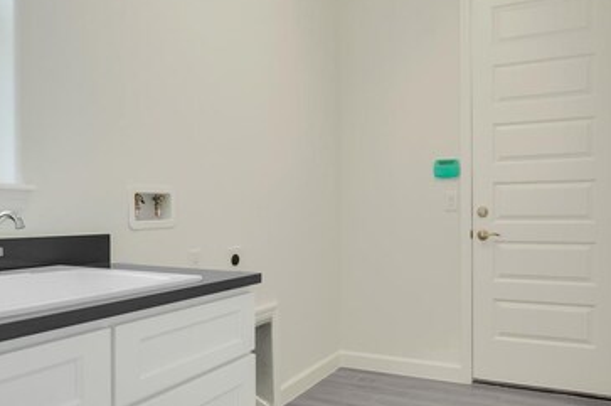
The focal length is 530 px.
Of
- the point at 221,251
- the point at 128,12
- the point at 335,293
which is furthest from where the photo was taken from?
the point at 335,293

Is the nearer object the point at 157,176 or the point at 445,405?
the point at 157,176

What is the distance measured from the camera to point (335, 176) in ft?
11.2

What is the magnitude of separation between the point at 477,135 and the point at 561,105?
460 millimetres

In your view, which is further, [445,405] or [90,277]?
[445,405]

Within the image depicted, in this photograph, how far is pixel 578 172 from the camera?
2780 millimetres

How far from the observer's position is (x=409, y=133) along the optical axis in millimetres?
3228

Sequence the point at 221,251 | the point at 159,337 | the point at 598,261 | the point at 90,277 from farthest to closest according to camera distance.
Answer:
1. the point at 598,261
2. the point at 221,251
3. the point at 90,277
4. the point at 159,337

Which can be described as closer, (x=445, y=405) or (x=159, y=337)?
(x=159, y=337)

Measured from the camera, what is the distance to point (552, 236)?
111 inches

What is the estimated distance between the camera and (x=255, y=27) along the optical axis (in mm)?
2616

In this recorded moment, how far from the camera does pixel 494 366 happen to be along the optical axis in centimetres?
296

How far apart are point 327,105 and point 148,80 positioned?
1.54 meters

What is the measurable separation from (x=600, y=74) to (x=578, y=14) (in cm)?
35

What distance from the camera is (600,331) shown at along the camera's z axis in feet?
8.91

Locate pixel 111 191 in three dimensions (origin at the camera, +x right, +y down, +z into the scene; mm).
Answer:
(-647, -37, 1794)

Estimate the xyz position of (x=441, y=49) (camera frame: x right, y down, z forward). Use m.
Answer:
(0.82, -0.91, 3.15)

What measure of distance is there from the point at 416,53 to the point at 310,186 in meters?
1.05

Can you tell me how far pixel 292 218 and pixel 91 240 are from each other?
1.35 meters

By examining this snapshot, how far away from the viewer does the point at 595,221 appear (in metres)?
2.74

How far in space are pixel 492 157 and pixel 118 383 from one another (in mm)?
2491

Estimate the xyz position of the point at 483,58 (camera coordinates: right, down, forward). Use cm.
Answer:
(103, -82, 303)

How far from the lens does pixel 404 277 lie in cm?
323
